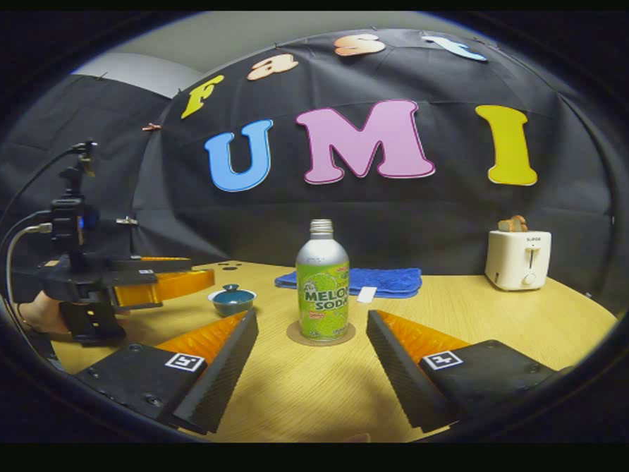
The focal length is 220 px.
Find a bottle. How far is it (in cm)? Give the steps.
Location: (323, 281)
Endpoints: (296, 280), (349, 280)
Span in pixels = 349 - 296 = 53 px
Physical span ≈ 6.2 cm
Distance from the camera = focal length · physical span / span in pixels = 220 · 6.2 / 53 = 25.7 cm
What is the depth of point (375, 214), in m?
0.55
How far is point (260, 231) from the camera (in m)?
0.70
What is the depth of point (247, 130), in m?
0.59
